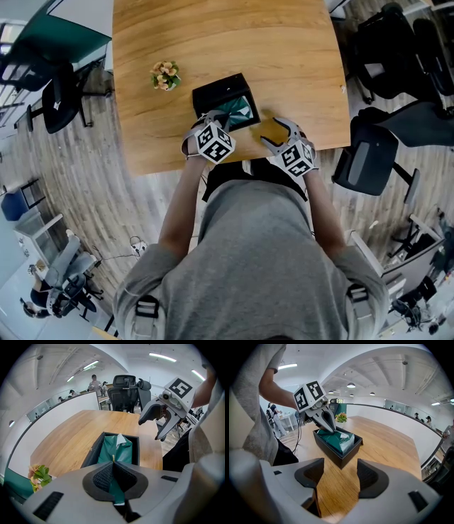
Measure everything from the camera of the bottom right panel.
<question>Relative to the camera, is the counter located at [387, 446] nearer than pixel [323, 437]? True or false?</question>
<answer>false</answer>
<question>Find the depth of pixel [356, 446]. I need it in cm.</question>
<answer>19 centimetres</answer>
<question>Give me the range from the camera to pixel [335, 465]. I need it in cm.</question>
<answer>20 centimetres</answer>
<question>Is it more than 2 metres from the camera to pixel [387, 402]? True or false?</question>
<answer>true</answer>
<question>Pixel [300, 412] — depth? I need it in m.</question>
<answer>0.14 metres</answer>
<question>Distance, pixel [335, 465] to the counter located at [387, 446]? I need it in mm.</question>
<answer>353 millimetres</answer>
